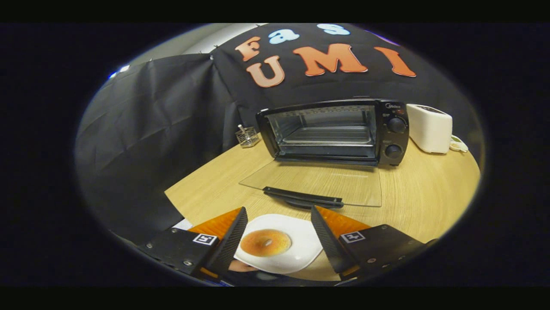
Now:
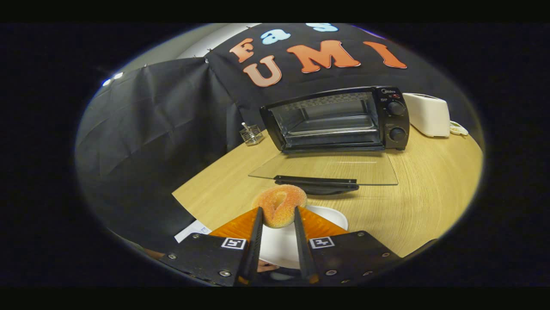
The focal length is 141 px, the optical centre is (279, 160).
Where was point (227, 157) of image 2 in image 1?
[221, 158]
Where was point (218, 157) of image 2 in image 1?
[213, 156]
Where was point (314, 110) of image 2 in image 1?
[312, 117]
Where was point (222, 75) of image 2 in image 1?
[225, 72]
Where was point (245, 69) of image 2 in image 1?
[248, 68]
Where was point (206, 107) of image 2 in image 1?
[205, 105]
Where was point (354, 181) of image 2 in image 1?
[339, 199]
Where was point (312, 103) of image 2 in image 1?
[311, 111]
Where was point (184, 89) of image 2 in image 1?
[185, 85]
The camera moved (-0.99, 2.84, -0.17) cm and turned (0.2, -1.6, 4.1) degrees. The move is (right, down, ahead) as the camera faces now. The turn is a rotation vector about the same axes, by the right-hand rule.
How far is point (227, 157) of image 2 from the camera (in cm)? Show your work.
In image 1: (221, 158)
Lens distortion: small
Without the rotation = (221, 158) rotated by (-0.2, 1.6, -4.1) degrees = (226, 162)
Parallax in y = 162 - 157 = 5 px, too small to triangulate
Estimated depth ≈ 69.5 cm
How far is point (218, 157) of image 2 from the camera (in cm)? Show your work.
In image 1: (213, 156)
Lens distortion: small
Without the rotation = (213, 156) rotated by (-0.2, 1.6, -4.1) degrees = (218, 161)
Parallax in y = 161 - 157 = 4 px, too small to triangulate
Estimated depth ≈ 112.3 cm
